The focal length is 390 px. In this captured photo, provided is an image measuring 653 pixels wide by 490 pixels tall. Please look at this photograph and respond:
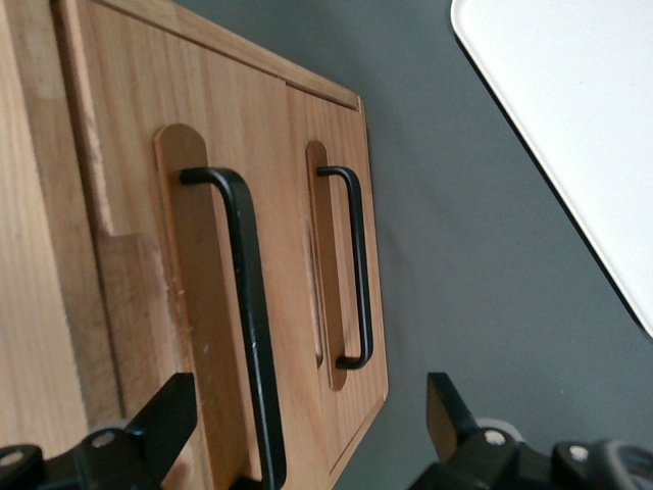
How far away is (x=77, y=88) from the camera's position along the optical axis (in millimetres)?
148

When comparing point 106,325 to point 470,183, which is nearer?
point 106,325

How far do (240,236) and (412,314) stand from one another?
0.984 feet

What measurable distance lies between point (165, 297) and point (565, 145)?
0.347 m

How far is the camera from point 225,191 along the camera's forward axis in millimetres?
178

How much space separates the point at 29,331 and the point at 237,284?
3.21 inches

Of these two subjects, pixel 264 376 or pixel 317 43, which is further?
pixel 317 43

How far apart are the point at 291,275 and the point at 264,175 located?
7.0 centimetres

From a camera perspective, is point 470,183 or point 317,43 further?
point 317,43

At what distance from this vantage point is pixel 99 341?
0.489ft

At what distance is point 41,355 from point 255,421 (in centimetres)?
9.7

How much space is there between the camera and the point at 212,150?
208 millimetres

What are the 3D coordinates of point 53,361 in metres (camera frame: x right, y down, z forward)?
(-0.103, 0.043, 0.144)

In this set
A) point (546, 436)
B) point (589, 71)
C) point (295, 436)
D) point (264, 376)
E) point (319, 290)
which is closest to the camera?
point (264, 376)

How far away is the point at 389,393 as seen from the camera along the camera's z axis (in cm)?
46.7

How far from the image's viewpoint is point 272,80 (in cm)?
26.8

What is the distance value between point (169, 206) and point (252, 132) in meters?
0.085

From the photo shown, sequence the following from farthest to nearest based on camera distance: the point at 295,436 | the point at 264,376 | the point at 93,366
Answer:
the point at 295,436
the point at 264,376
the point at 93,366

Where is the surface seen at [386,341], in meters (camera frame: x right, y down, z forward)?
(0.064, 0.112, 0.458)

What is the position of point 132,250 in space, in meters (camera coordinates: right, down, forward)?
(-0.083, 0.002, 0.164)

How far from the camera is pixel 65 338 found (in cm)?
14.0

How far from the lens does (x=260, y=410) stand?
19.2 cm

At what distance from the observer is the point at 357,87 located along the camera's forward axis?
1.378ft
